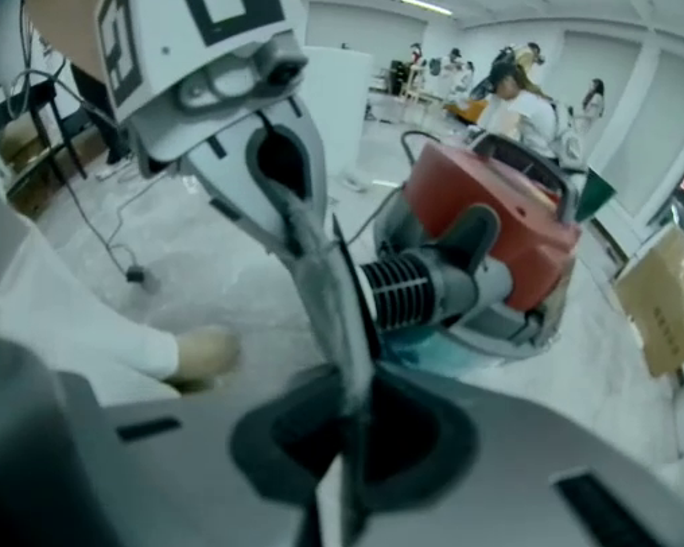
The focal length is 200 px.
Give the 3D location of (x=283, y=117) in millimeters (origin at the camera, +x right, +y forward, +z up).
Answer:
(-39, 108, 99)

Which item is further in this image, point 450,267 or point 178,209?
point 178,209

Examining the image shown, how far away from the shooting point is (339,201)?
84.5cm

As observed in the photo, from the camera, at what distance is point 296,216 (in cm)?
13.0

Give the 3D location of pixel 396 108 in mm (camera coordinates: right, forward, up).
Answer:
(917, 2874, 2922)

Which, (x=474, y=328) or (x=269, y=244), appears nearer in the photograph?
(x=269, y=244)

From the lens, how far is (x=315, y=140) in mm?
130

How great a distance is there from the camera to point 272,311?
521mm

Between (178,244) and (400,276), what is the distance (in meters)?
0.796

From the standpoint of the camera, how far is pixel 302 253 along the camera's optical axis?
0.139 metres

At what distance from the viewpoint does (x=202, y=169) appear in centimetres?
8.5

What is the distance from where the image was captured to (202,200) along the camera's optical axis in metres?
0.770

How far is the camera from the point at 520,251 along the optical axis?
0.402 feet

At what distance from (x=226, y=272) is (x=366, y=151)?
1208mm

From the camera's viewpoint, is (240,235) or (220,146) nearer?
(220,146)

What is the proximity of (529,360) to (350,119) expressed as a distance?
3.900 ft

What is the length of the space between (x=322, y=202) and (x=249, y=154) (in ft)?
0.207

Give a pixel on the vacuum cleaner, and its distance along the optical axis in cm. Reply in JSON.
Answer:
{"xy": [494, 214], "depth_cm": 9.6}
